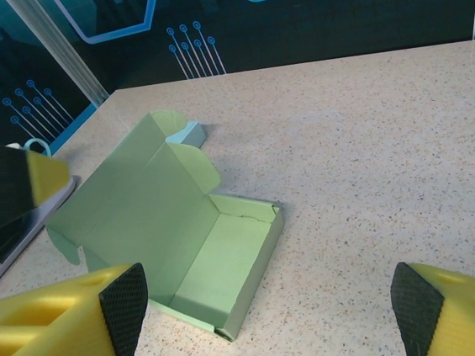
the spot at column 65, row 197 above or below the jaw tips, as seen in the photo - above
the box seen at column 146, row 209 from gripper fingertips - 29 centimeters
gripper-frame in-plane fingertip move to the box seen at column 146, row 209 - 13 centimeters to the left; 14 centimeters down
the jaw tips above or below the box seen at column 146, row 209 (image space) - below
